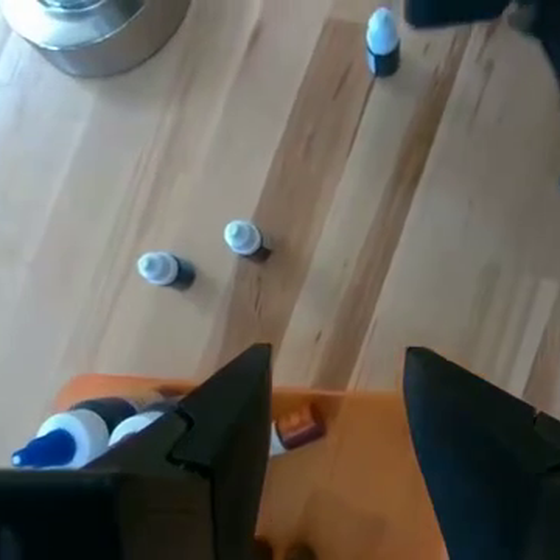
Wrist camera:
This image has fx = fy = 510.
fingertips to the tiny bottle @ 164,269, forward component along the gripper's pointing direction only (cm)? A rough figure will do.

17 centimeters.

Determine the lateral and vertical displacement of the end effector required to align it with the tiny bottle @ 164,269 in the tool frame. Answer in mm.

87 millimeters left and 34 millimeters down.

